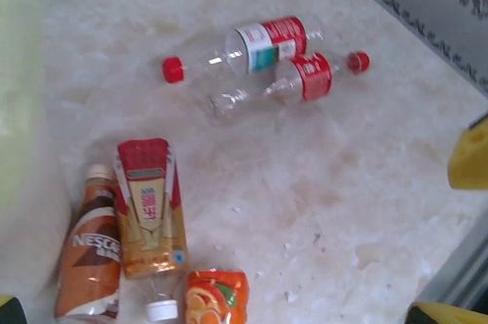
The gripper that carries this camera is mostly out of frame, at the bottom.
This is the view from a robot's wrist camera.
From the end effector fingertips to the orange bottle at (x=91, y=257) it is 28.6 centimeters.
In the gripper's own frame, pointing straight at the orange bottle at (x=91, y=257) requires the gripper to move down.
